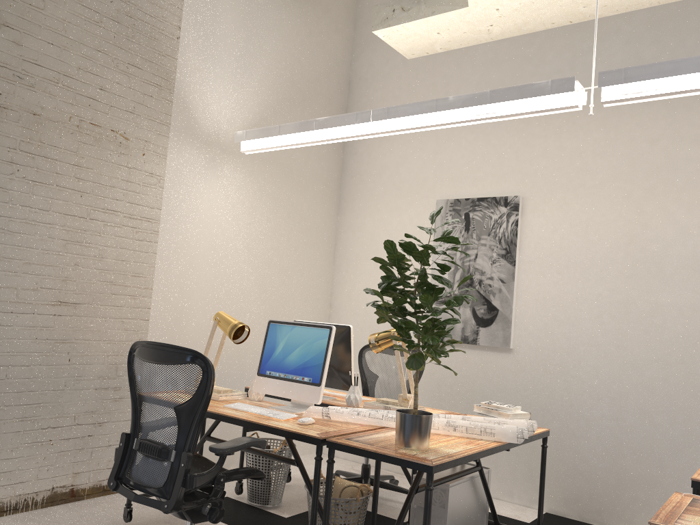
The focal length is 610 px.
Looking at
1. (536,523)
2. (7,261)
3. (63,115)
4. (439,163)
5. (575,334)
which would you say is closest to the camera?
(7,261)

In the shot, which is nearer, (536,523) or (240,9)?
(536,523)

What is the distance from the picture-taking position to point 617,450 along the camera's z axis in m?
4.14

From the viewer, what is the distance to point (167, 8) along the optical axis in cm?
421

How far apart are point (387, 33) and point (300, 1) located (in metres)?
1.81

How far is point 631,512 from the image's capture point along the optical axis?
13.3 ft

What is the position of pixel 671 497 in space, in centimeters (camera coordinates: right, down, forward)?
(117, 83, 221)

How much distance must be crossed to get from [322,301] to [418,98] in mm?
2032

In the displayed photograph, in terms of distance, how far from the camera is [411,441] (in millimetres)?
2555

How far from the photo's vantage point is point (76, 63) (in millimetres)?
3697

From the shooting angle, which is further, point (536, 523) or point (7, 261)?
point (536, 523)

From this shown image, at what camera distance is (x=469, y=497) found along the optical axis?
331 cm

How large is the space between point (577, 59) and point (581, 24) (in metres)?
0.27

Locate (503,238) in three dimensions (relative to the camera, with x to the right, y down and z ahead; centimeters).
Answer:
(120, -26, 474)

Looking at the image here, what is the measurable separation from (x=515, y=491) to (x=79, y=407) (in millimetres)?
3113

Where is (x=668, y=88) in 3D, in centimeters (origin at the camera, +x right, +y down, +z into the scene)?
(143, -82, 271)

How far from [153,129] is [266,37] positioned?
4.70 feet

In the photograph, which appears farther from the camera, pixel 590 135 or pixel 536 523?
pixel 590 135

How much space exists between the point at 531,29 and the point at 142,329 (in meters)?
3.14

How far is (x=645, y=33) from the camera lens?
14.2 feet

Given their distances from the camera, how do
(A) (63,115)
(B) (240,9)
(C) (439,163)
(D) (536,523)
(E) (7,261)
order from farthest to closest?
(C) (439,163) → (B) (240,9) → (D) (536,523) → (A) (63,115) → (E) (7,261)

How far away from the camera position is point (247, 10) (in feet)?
15.8

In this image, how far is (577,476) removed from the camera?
427 cm
